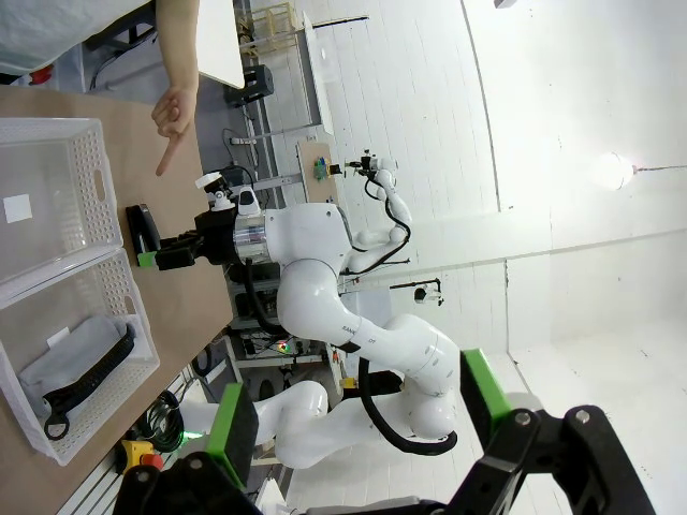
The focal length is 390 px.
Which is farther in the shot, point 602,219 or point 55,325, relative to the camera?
point 602,219

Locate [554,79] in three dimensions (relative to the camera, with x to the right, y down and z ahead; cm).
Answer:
(235.8, -206.1, 358.9)

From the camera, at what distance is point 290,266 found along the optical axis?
610 millimetres

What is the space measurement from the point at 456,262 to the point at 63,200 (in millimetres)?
4183

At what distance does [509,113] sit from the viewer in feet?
12.44

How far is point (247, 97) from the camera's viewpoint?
136.99 inches

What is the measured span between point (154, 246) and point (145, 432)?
44.5cm

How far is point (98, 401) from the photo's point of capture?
483 mm

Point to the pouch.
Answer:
(81, 366)

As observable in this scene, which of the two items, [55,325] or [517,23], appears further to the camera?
[517,23]

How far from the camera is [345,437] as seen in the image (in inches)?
31.64

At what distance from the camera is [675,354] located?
326.6 centimetres

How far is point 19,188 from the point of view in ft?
1.33

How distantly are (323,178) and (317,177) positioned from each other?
0.14 m

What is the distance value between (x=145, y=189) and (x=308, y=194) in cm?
170.9

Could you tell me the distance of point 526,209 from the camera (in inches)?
158.53

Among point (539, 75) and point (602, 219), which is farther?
point (602, 219)

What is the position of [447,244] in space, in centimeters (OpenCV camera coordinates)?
(115.4, -21.9, 427.2)
